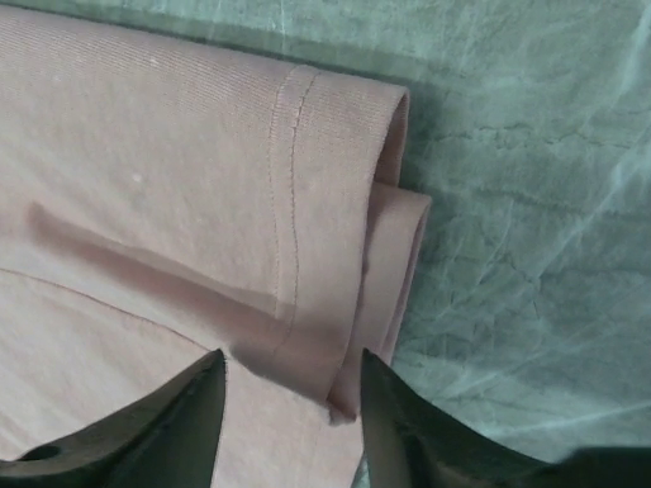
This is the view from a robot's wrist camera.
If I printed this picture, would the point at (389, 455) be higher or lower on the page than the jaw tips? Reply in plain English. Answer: The point at (389, 455) is lower in the picture.
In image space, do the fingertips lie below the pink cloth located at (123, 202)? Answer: Yes.
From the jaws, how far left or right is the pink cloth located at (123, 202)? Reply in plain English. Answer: Measured sideways from the fingers, the position of the pink cloth located at (123, 202) is 5.3 centimetres to the left.
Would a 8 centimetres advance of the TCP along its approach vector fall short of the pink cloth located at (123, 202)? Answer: No.
